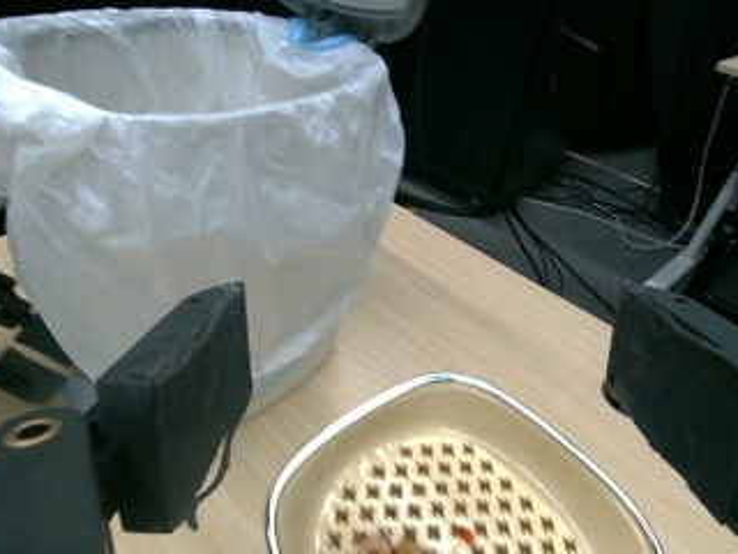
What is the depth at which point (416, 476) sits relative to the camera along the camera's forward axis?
246 millimetres

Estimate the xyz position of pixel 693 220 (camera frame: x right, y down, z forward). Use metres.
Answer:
(1.265, -0.220, 1.903)

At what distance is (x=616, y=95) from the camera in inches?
83.21

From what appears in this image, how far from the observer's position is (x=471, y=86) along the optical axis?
1.708 m

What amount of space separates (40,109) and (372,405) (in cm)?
19.3

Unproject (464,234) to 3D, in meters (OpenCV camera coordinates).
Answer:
(0.358, -0.159, 1.855)

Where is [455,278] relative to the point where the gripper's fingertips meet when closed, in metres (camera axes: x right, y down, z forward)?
(0.085, -0.005, 0.445)

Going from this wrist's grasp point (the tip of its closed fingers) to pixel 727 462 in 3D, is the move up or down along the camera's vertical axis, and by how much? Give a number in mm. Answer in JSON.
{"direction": "down", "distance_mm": 19}

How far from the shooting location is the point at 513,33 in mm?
1536

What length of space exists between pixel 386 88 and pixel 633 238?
1.976 metres

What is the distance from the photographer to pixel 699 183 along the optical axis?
180.9 centimetres

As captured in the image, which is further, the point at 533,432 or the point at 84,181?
the point at 533,432

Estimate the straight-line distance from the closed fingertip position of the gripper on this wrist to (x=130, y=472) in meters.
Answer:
0.066

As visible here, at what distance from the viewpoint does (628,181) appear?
86.58 inches

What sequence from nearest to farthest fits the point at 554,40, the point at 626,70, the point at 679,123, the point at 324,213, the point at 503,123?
1. the point at 324,213
2. the point at 554,40
3. the point at 503,123
4. the point at 679,123
5. the point at 626,70

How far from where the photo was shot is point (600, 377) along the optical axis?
460mm

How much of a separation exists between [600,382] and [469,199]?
1.541m

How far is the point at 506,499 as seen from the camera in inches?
9.51

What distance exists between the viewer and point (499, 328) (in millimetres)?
498

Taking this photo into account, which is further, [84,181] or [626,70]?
[626,70]

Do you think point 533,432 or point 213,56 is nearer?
point 533,432

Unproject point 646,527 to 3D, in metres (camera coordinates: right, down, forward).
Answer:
(0.119, 0.107, 0.209)

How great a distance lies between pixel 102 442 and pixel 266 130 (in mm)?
192

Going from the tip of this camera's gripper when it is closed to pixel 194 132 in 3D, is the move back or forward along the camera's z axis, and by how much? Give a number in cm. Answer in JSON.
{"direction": "forward", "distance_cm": 10.4}

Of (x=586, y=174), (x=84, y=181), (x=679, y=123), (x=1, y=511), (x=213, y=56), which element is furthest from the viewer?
(x=586, y=174)

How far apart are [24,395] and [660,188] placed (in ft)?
7.228

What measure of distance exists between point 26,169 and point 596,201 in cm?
231.0
